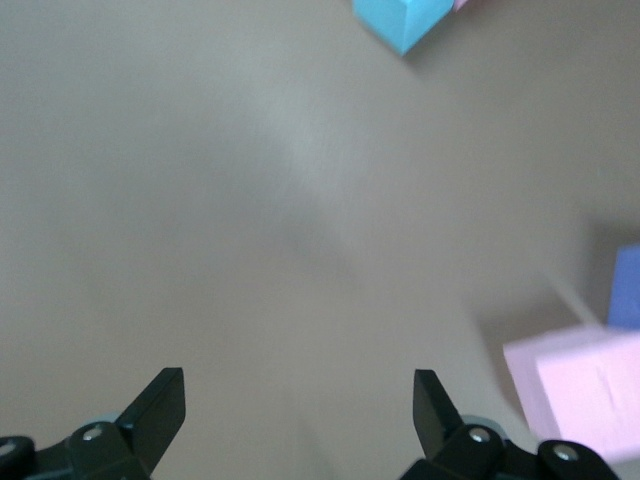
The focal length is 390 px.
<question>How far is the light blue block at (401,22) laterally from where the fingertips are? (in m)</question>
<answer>0.070 right</answer>
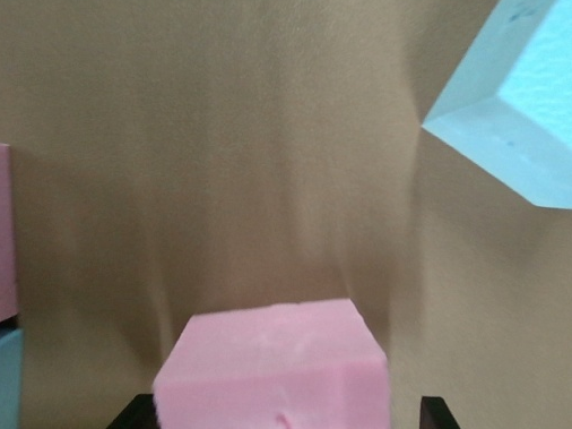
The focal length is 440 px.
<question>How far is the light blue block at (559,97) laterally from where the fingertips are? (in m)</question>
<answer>0.071 right</answer>
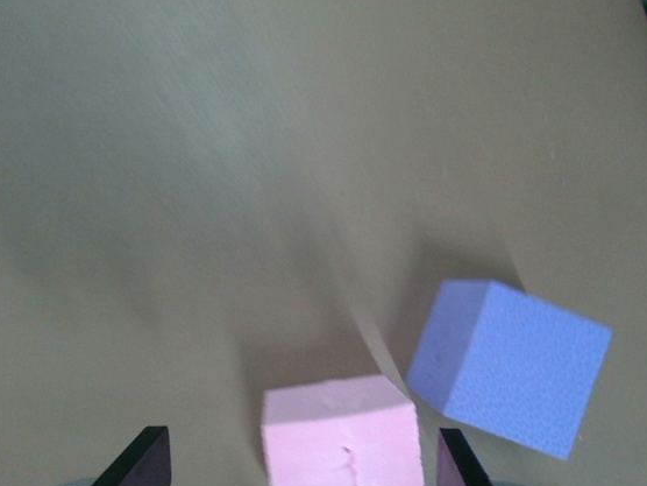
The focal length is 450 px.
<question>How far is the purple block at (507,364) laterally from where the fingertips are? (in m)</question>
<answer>0.084 right</answer>
